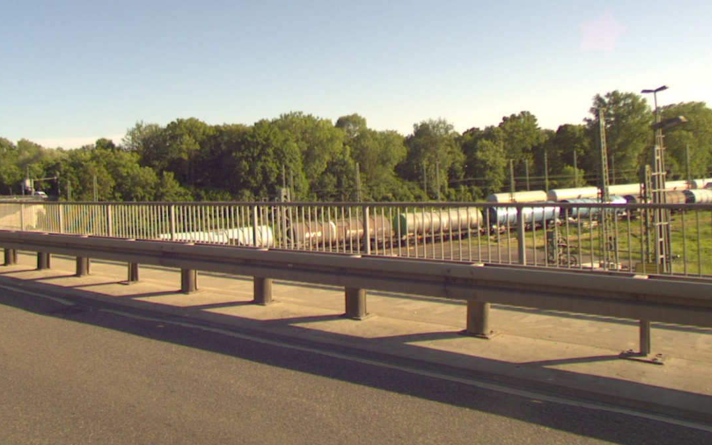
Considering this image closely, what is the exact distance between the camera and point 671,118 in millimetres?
16933

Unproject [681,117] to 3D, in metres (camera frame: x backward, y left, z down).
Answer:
(-16.74, -7.66, -2.46)

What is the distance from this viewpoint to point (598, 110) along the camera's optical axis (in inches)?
2369

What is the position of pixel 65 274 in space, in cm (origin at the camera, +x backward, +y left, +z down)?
(-1012, 466, 82)

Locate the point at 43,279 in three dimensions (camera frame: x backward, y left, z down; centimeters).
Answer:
(-978, 486, 88)

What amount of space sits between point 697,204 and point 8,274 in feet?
32.7

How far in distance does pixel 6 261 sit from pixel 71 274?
2582 millimetres

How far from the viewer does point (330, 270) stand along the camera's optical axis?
22.0 feet

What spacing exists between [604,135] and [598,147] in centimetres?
109

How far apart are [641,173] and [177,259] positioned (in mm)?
36566

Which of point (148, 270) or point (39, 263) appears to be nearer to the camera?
point (148, 270)

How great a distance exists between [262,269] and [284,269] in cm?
34

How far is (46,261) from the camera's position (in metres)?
10.8

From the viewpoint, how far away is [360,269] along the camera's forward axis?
6.63m

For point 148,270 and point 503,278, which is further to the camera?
point 148,270

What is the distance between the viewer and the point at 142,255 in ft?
27.8

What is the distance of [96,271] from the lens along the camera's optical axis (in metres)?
10.3

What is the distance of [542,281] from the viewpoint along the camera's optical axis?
18.3 ft

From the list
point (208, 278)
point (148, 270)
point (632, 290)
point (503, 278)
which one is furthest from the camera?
point (148, 270)

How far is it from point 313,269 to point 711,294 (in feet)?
11.2

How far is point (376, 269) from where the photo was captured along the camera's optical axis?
254 inches

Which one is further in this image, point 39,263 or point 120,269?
point 39,263

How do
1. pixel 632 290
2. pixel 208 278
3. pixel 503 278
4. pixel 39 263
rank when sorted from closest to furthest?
pixel 632 290, pixel 503 278, pixel 208 278, pixel 39 263
